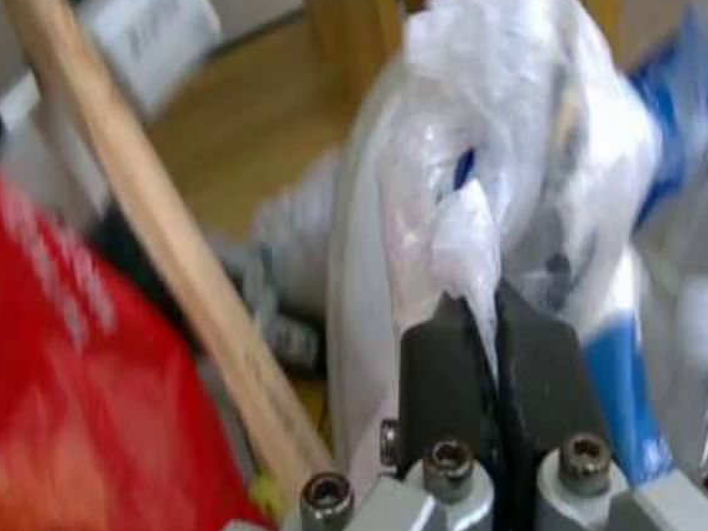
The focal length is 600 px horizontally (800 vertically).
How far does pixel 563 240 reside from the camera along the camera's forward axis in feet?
0.472

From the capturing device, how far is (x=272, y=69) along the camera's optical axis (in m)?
0.802

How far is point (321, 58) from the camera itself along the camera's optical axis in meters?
0.803

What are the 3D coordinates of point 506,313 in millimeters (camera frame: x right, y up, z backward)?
(32, -7, -121)

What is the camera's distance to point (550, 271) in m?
0.146

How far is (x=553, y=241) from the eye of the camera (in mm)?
145

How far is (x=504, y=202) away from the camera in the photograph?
0.475 ft

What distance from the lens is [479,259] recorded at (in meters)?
0.129

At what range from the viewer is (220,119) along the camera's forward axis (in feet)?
2.498

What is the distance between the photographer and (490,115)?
0.145m
